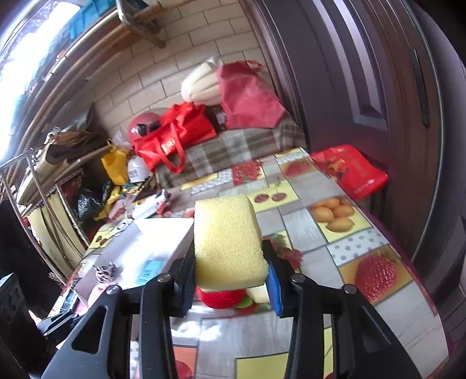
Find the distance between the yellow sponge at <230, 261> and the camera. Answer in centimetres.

9.3

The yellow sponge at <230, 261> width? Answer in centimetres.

3.9

